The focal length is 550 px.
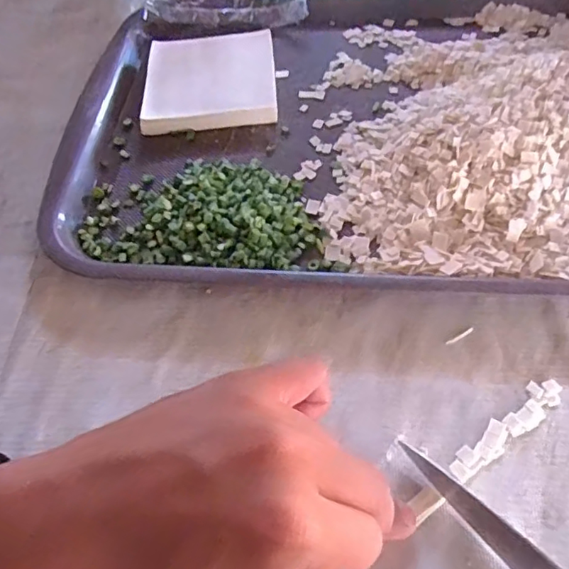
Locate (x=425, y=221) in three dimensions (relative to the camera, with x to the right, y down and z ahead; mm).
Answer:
(86, -38, 337)

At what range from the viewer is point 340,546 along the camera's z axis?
18.5cm

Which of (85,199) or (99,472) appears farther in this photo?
(85,199)

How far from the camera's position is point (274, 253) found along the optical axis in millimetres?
333

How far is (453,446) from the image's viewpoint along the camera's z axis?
0.892ft

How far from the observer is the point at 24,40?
504mm

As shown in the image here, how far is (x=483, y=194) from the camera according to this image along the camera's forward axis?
1.099 feet

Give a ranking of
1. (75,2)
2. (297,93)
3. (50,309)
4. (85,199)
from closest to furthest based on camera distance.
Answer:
1. (50,309)
2. (85,199)
3. (297,93)
4. (75,2)

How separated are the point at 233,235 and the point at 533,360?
0.18 meters

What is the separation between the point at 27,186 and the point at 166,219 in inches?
5.09

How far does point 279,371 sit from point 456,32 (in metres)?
0.36

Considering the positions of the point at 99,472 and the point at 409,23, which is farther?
the point at 409,23

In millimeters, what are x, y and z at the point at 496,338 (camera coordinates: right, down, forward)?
(118, 30, 304)

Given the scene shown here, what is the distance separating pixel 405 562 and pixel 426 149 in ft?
0.79

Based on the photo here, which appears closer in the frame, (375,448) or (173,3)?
(375,448)

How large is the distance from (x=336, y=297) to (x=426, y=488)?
11.6cm

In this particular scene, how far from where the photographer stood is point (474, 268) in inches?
12.40

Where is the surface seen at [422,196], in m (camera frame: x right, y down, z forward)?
(0.086, -0.055, 0.342)

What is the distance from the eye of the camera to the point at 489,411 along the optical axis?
11.06 inches

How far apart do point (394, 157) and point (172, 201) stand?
148mm

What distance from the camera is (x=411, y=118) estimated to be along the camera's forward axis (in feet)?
1.27

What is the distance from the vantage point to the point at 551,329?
12.03 inches

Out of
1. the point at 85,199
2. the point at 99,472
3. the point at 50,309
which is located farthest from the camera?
the point at 85,199
